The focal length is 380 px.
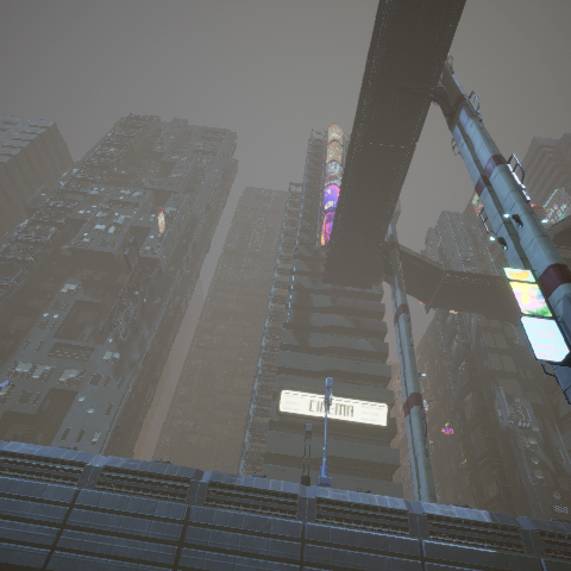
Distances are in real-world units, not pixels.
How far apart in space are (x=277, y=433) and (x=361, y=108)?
2958 centimetres

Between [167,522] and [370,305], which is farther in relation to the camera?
[370,305]

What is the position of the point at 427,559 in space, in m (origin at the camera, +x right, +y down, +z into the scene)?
(7.08, 13.73, 18.49)

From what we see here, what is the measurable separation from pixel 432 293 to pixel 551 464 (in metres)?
19.2

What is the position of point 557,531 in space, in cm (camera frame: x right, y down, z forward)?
(1477, 1341, 2041)

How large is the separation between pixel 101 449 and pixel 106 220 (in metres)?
31.6

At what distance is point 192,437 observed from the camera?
58.9 m

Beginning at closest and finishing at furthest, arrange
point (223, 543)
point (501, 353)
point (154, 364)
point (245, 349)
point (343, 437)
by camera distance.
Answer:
point (223, 543) < point (343, 437) < point (501, 353) < point (154, 364) < point (245, 349)

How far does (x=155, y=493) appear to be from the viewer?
20046 mm

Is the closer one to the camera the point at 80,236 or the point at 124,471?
the point at 124,471

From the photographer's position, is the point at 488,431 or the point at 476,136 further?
the point at 488,431

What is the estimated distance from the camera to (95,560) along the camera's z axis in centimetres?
1718

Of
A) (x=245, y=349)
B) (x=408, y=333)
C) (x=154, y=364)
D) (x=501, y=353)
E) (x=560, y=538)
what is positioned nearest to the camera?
(x=560, y=538)

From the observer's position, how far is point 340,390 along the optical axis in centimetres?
3777

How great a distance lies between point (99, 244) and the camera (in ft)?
164

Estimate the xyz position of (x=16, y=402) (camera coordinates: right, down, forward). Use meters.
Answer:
(-26.91, 11.77, 36.74)

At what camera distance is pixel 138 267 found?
48806 millimetres

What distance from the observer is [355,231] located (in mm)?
41724

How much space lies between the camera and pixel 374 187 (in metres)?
37.9

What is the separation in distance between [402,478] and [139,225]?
5688 cm

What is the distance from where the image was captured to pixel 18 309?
1766 inches

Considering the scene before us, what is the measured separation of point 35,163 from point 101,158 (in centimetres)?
1992

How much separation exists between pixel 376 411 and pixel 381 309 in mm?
13862
